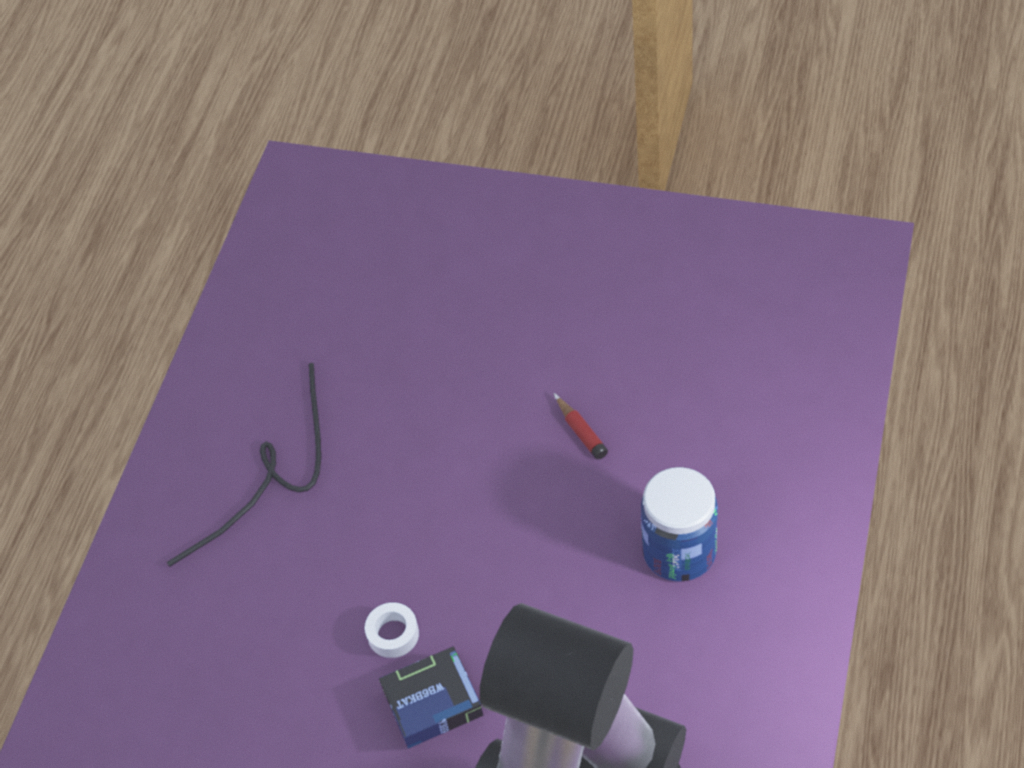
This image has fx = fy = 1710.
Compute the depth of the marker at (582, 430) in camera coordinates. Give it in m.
1.82 m
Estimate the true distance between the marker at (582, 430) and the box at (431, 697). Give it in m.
0.34 m
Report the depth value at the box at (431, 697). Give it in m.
1.65 m
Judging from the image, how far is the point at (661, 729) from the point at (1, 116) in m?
2.45 m
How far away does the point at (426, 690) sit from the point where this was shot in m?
1.65 m
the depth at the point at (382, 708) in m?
1.67 m
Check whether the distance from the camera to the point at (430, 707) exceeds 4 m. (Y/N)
N
